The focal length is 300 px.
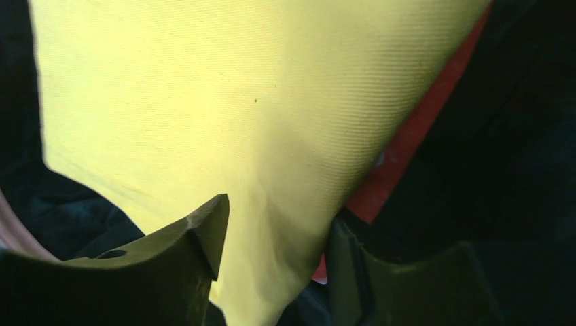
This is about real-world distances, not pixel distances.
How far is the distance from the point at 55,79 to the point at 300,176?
0.674 ft

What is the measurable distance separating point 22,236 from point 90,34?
0.241 metres

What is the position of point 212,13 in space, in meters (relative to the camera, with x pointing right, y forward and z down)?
(-0.038, 0.147, -0.077)

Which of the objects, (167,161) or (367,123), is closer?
(367,123)

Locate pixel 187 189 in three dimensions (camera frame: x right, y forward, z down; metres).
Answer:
(-0.068, 0.198, 0.016)

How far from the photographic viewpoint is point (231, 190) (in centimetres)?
18.2

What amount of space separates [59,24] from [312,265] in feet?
0.720

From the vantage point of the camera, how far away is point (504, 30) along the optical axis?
0.148 meters

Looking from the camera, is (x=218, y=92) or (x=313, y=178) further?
(x=218, y=92)

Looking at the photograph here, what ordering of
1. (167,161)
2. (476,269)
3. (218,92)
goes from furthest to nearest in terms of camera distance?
(167,161)
(218,92)
(476,269)

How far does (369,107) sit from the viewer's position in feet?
0.344

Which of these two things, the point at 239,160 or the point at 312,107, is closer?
the point at 312,107

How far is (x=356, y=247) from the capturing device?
3.16 inches

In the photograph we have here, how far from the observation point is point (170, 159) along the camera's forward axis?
0.632ft

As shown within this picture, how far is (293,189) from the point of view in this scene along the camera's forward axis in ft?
0.443

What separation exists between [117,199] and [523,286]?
0.262 meters

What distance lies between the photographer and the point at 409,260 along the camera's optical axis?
0.064 meters

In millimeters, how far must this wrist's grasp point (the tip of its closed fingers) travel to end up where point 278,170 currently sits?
17

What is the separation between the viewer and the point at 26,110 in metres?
0.278

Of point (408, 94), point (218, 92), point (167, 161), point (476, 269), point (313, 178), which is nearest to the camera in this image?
point (476, 269)

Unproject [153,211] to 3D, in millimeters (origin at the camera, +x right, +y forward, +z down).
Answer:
(-103, 225, 35)

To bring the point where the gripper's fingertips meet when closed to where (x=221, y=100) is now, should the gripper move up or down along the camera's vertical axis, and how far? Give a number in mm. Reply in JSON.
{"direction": "up", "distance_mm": 54}

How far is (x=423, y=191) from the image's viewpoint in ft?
0.615

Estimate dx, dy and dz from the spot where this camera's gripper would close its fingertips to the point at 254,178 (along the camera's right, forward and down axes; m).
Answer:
(-0.011, 0.012, -0.011)

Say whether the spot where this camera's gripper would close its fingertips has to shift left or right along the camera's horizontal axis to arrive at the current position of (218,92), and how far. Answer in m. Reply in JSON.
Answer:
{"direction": "left", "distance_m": 0.031}

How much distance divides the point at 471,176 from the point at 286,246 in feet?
0.380

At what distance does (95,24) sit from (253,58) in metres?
0.113
